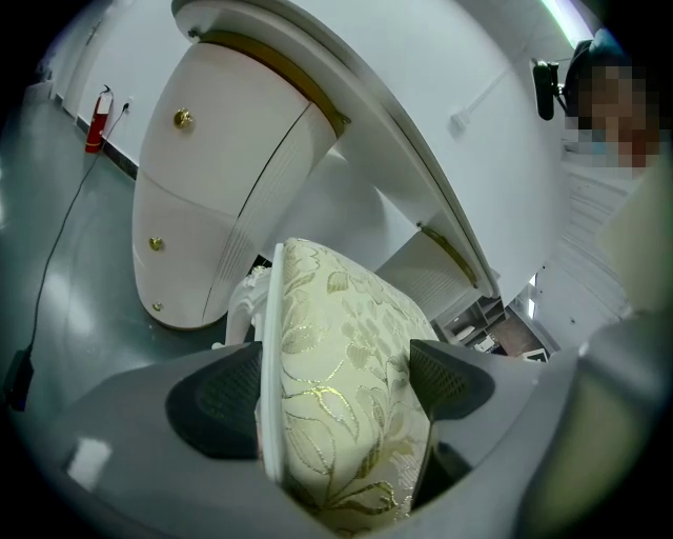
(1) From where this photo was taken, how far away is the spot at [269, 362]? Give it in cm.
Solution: 6.5 cm
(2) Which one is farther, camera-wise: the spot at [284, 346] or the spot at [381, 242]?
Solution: the spot at [381, 242]
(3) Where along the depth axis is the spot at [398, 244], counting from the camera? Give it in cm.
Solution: 79.0 cm
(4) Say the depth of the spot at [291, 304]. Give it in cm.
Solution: 7.9 cm
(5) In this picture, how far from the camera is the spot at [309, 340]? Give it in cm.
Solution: 6.8 cm
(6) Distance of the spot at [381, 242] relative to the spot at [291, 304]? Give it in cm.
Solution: 76.0 cm
